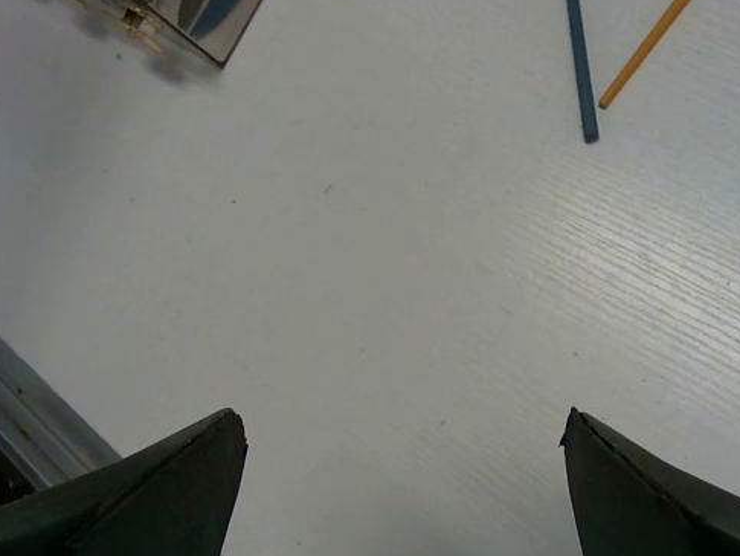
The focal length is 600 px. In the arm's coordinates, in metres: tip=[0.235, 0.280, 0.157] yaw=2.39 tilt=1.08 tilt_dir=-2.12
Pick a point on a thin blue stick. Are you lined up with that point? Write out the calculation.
Thin blue stick: at (586, 98)
Going straight down, the gripper lands at: (521, 438)
Offset right in the image ≈ 0.036 m
Offset up in the image ≈ 0.161 m
Image right, in the arm's axes = (cos(yaw), sin(yaw)) = (cos(2.39), sin(2.39)) = (-0.731, 0.683)
Image up, in the arm's axes = (-sin(yaw), cos(yaw)) = (-0.683, -0.731)
Move = offset right · image right + offset up · image up = 0.036 · (-0.731, 0.683) + 0.161 · (-0.683, -0.731) = (-0.136, -0.093) m
Goal = tip + move = (0.235, 0.280) + (-0.136, -0.093) = (0.099, 0.187) m
Length of the move = √((-0.136)² + (-0.093)²) = 0.165 m
Lined up (within 0.02 m)? 0.165 ≥ 0.02, so no
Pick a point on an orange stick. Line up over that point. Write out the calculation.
Orange stick: at (620, 83)
Going straight down, the gripper lands at: (521, 438)
Offset right in the image ≈ 0.052 m
Offset up in the image ≈ 0.166 m
Image right, in the arm's axes = (cos(yaw), sin(yaw)) = (cos(2.39), sin(2.39)) = (-0.731, 0.683)
Image up, in the arm's axes = (-sin(yaw), cos(yaw)) = (-0.683, -0.731)
Move = offset right · image right + offset up · image up = 0.052 · (-0.731, 0.683) + 0.166 · (-0.683, -0.731) = (-0.151, -0.086) m
Goal = tip + move = (0.235, 0.280) + (-0.151, -0.086) = (0.084, 0.194) m
Length of the move = √((-0.151)² + (-0.086)²) = 0.174 m
Already lined up (within 0.02 m)? 0.174 ≥ 0.02, so no
